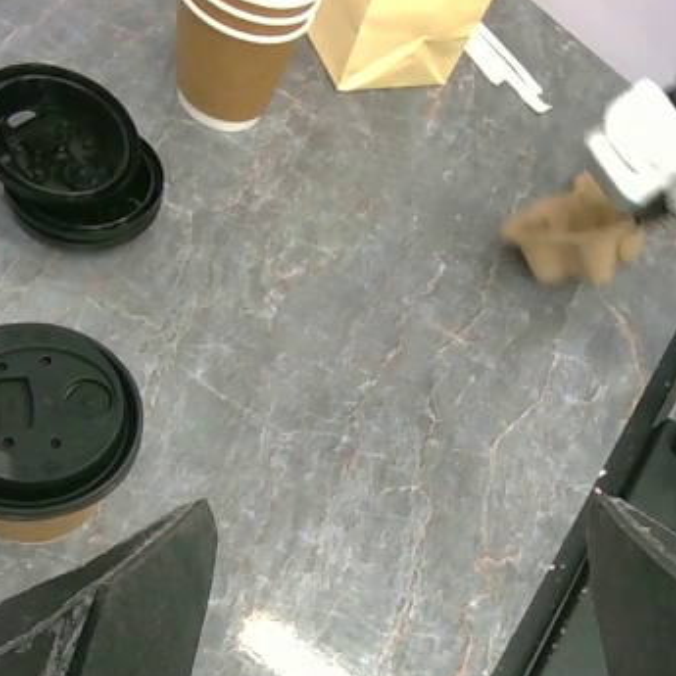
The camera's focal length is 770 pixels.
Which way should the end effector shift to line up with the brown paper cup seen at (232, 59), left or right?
left

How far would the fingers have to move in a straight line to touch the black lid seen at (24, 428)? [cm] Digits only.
21.7

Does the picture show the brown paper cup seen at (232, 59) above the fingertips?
yes

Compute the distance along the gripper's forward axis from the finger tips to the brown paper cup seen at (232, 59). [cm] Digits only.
39.9

